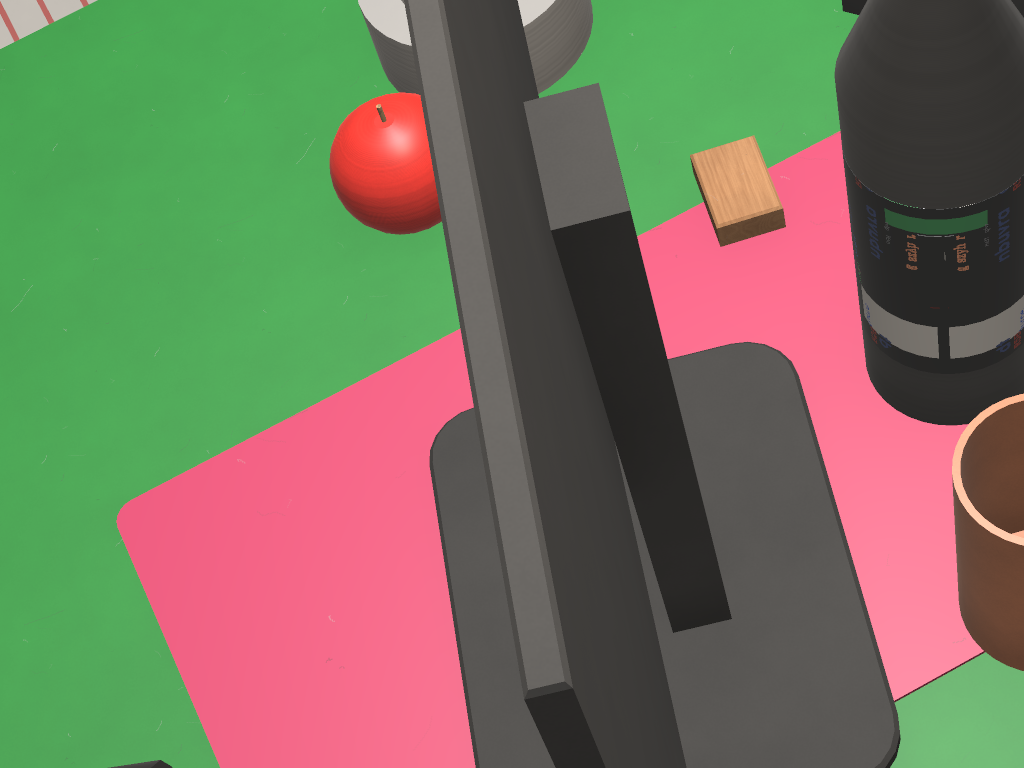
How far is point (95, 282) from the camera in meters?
1.03

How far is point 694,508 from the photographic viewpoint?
761 millimetres

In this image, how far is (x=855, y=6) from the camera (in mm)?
1017

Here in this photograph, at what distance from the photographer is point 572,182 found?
0.63 m

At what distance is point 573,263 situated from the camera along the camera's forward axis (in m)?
0.63

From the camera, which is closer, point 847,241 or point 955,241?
point 955,241

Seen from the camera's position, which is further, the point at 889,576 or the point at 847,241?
the point at 847,241

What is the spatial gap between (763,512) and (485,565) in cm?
12.2

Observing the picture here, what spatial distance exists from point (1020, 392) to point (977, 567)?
0.14 m

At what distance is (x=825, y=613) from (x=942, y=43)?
0.808ft

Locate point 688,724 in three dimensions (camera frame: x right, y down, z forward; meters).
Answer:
(0.071, 0.137, 0.812)

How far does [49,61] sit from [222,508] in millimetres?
333

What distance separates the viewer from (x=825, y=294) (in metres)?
0.93

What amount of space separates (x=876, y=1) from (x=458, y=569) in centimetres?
30.8

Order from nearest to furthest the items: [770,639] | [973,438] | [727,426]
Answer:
[973,438]
[770,639]
[727,426]

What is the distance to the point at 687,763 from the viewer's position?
2.634 feet

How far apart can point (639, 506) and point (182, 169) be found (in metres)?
0.41

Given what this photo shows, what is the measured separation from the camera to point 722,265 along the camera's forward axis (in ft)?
3.12

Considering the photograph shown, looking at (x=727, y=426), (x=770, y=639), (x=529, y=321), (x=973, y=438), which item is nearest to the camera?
(x=529, y=321)

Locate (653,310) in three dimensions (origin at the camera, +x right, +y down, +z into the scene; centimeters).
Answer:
(4.6, -2.4, 65.9)

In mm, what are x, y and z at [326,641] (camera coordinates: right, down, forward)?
(-81, 112, 880)

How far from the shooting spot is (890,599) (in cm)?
83.6

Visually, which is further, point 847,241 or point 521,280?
point 847,241
